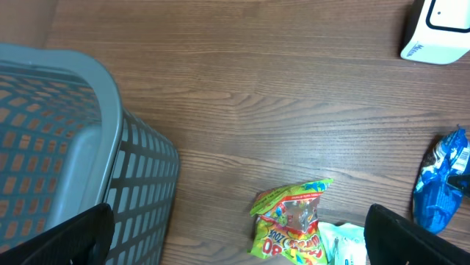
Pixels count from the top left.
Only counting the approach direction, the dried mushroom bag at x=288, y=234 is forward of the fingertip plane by 20 centimeters.
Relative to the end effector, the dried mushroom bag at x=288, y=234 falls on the right.
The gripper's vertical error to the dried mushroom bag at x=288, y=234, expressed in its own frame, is 24 centimeters down.
